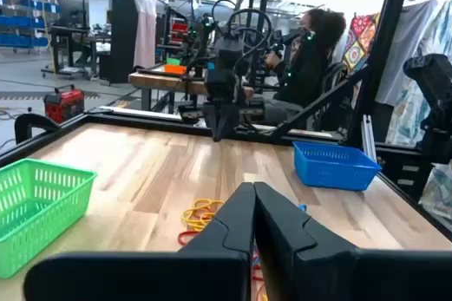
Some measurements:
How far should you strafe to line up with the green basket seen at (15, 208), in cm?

29.4 cm left.

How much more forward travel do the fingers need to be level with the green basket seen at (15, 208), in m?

0.220 m.

